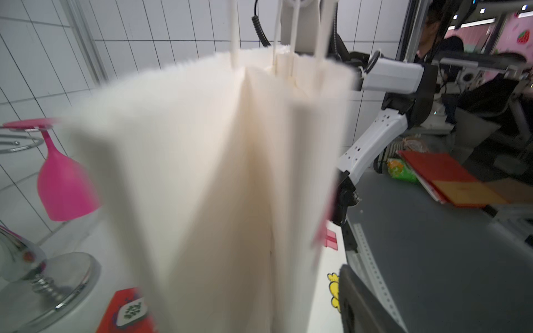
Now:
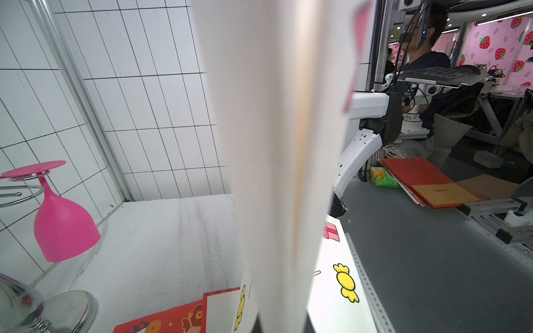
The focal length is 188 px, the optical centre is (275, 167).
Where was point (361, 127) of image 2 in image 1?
[384, 107]
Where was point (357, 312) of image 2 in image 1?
moved
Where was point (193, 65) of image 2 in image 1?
[207, 33]
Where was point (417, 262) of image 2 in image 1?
[434, 261]
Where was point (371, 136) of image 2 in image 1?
[395, 118]
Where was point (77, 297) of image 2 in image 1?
[81, 259]
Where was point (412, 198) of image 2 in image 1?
[431, 195]
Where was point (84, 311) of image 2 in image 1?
[86, 273]
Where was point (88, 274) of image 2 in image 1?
[93, 238]
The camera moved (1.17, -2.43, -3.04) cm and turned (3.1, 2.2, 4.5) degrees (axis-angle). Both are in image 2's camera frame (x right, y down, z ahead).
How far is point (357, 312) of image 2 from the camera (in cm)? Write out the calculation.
Match in image 1: it moved, so can't triangulate
Estimated depth: about 7.5 cm
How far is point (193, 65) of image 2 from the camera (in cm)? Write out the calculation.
Match in image 1: (207, 33)
Lens distortion: small, but non-square pixels can throw off triangulation
Estimated depth: about 61.5 cm
